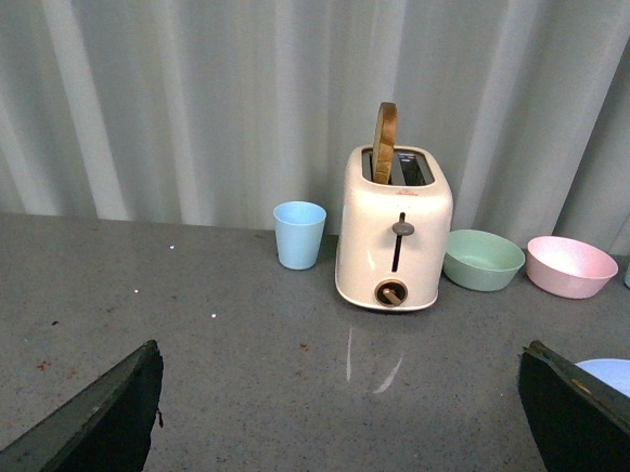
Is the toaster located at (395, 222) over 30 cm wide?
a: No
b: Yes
a
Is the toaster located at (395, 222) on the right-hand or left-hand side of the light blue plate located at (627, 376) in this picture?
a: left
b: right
a
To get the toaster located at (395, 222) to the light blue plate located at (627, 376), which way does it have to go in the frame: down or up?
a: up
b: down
b
